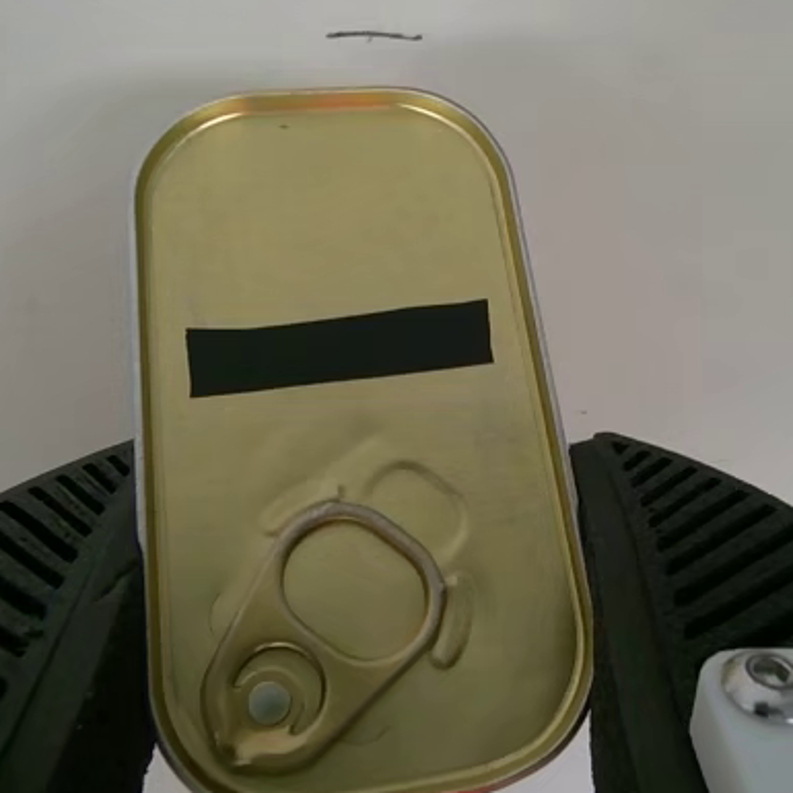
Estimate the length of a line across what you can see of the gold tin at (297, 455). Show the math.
True size ≈ 5.4 cm
Endpoints: (143, 465), (558, 439)
Apparent size = sqrt((558 - 143)^2 + (465 - 439)^2) = 416 px
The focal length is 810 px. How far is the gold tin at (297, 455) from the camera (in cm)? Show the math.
Depth = focal length * true size / apparent size = 810 * 5.4 / 416 = 10.5 cm
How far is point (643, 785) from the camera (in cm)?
6.8
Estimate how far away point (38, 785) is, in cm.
6.8
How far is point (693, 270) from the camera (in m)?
0.199
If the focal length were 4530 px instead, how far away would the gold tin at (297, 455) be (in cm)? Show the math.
Depth = focal length * true size / apparent size = 4530 * 5.4 / 416 = 58.8 cm
